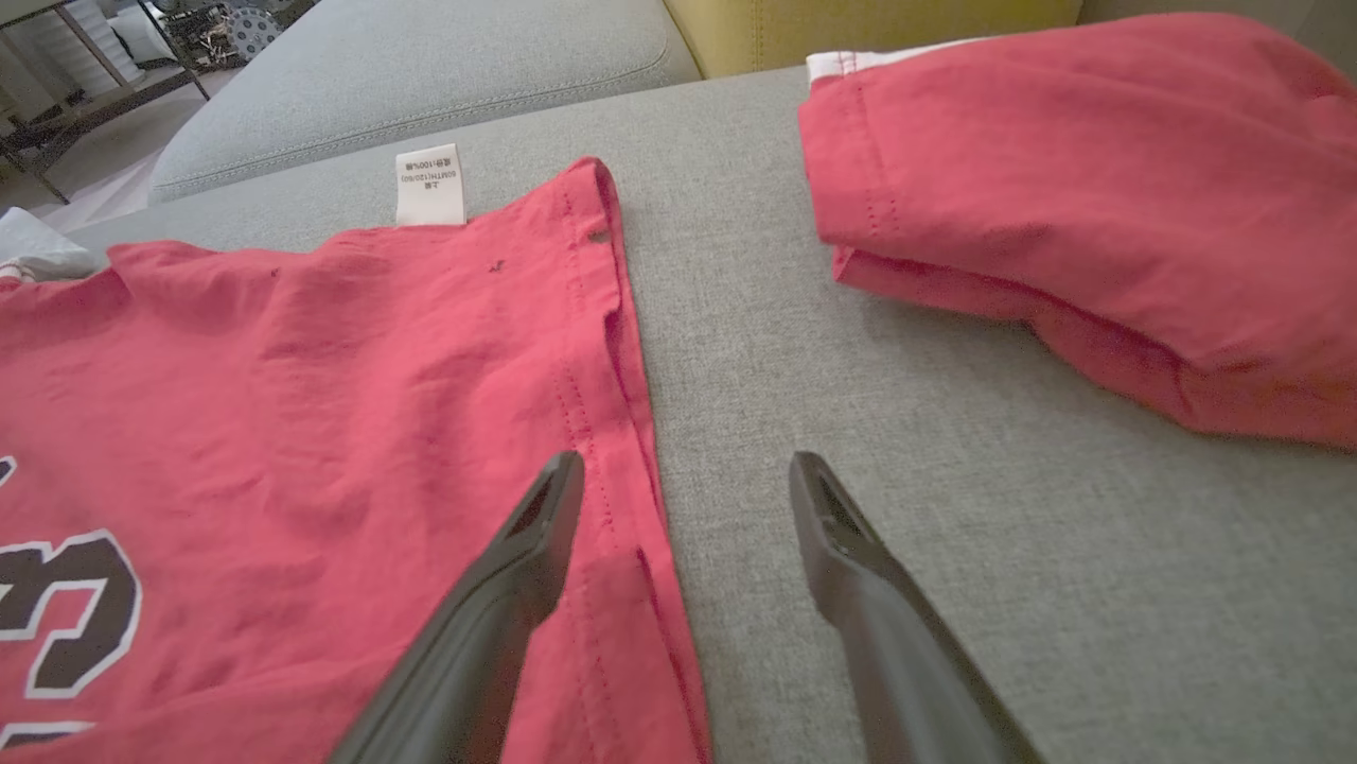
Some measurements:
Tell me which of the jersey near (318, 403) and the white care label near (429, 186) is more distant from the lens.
That's the white care label.
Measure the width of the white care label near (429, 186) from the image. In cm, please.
It's about 2.6 cm across.
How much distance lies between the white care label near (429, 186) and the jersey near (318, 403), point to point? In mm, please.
104 mm
